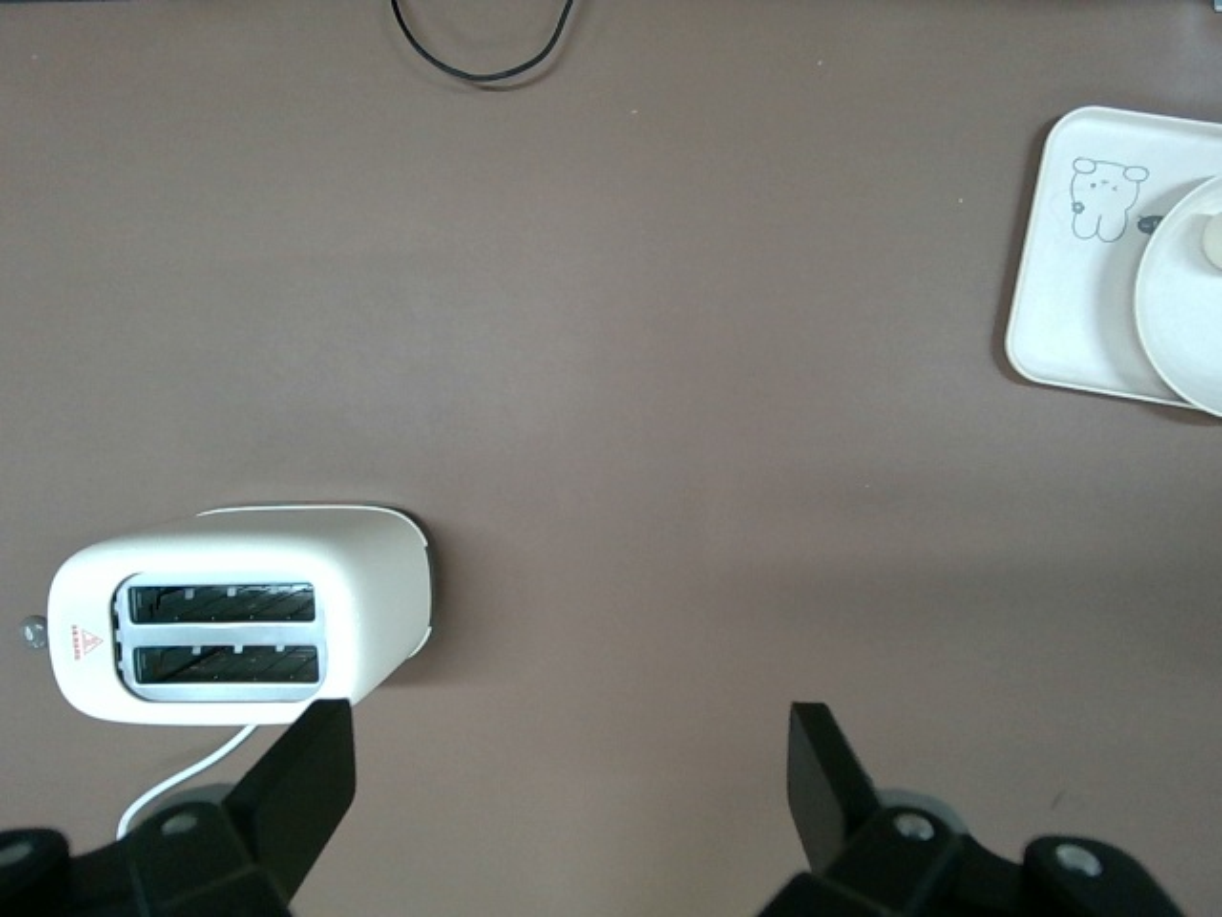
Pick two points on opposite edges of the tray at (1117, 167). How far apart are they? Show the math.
Physical size ≈ 22.3 cm
Edges: (1096, 392), (1137, 114)
Size in pixels = √((1137 - 1096)² + (392 - 114)²) = 281 px
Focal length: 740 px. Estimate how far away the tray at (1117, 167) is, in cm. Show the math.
Distance from the camera = focal length × physical size / size in pixels = 740 × 22.3 / 281 = 58.7 cm
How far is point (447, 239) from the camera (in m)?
0.618
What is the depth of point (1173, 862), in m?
0.619
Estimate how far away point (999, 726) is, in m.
0.619
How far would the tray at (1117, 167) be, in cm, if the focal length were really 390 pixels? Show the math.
Distance from the camera = focal length × physical size / size in pixels = 390 × 22.3 / 281 = 31.0 cm
